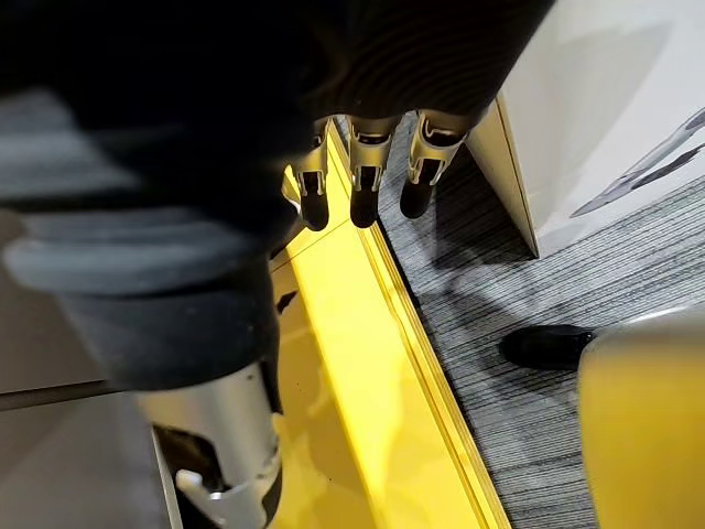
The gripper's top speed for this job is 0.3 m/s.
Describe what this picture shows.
A black and metallic robot hand hangs over a glossy yellow surface beside a grey streaked floor, with a white panel and another yellow object to the right.
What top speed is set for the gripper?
0.3 m/s
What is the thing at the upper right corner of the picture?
It is a white panel or box side with a dark and grey graphic on it.
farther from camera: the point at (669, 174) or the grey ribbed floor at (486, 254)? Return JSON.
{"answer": "grey ribbed floor at (486, 254)"}
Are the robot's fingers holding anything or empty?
Empty, not holding anything
